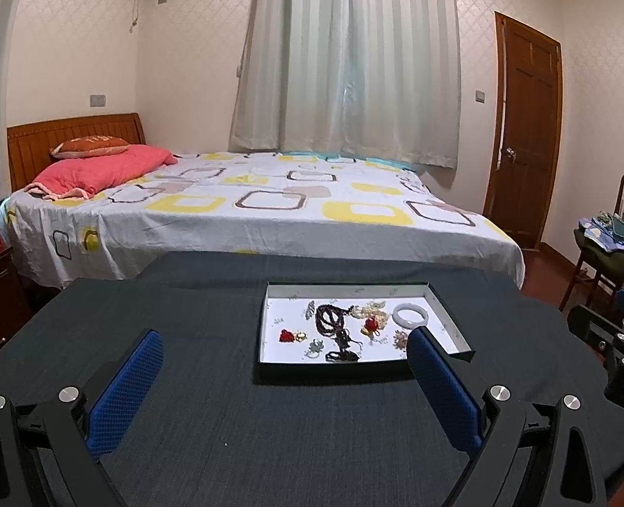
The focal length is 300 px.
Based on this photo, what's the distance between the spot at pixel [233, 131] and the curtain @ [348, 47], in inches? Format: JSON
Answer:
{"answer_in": 40.8}
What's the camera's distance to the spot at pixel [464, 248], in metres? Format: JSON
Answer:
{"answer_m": 0.762}
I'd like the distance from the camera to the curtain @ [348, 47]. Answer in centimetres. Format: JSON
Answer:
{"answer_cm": 168.1}
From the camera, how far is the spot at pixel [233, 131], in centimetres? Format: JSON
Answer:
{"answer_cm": 197.6}
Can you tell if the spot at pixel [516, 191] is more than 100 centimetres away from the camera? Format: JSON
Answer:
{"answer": true}
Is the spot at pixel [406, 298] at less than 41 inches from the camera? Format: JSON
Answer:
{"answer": true}
